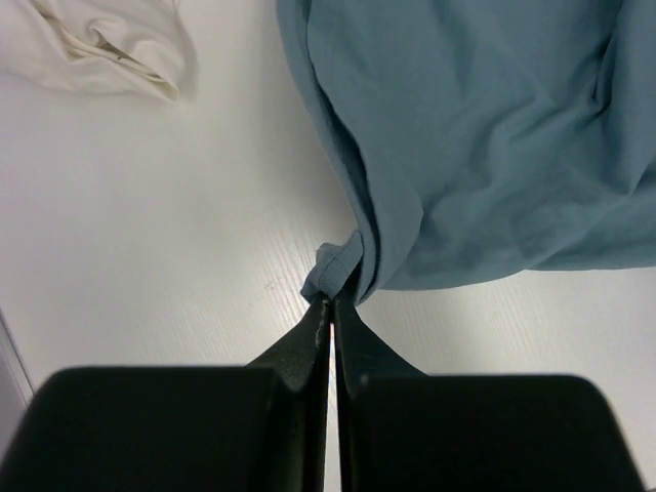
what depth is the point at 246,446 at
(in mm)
31 millimetres
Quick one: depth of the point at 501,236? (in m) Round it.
0.29 metres
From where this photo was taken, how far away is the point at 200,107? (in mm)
326 millimetres
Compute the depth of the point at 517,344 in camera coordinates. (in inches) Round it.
13 inches
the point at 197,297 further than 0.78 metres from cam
nope
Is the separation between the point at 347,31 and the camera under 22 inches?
yep
